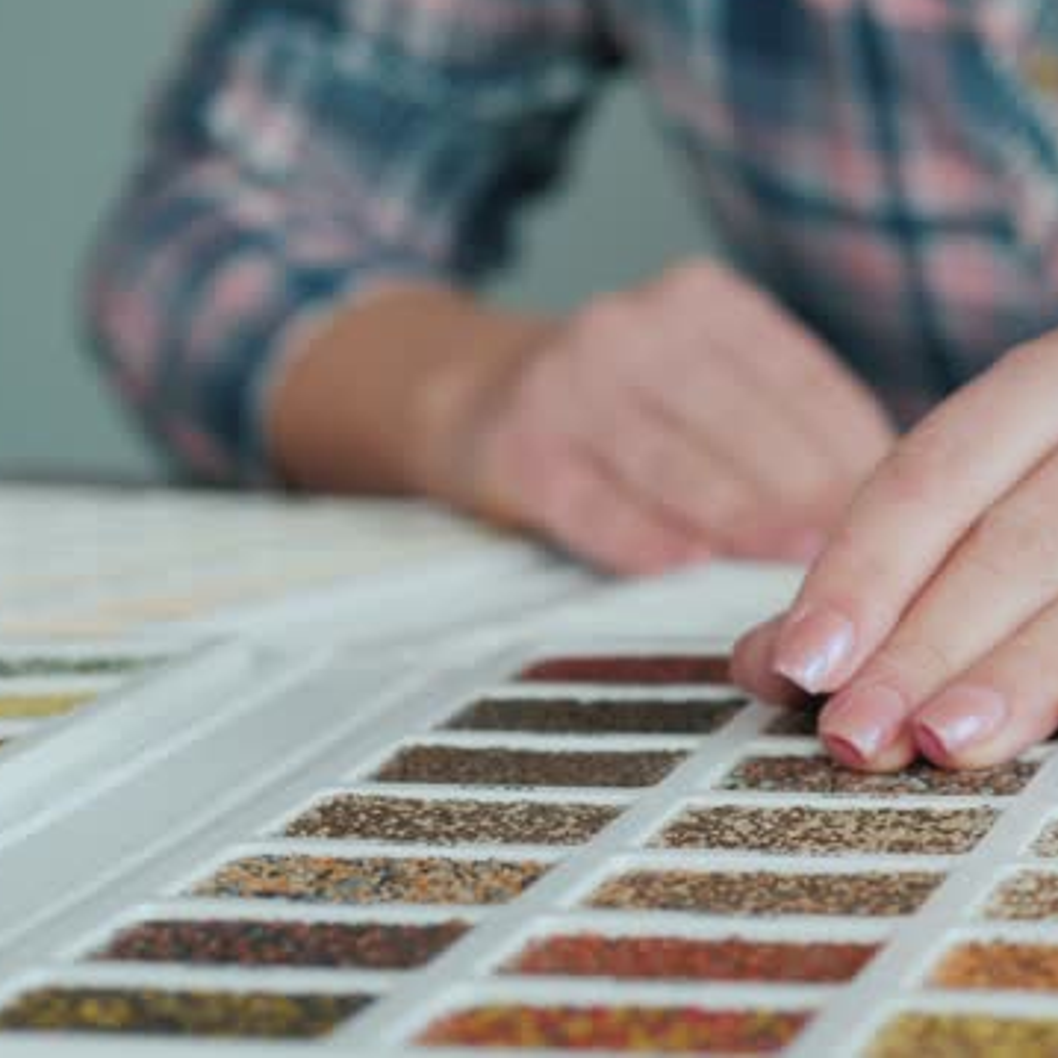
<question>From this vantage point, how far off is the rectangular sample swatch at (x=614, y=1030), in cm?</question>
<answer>Around 55.0 centimetres</answer>
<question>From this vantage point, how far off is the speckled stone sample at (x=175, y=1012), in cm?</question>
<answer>Around 55.8 centimetres</answer>
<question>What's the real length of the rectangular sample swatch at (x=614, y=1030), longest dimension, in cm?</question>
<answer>Around 5.2 centimetres</answer>
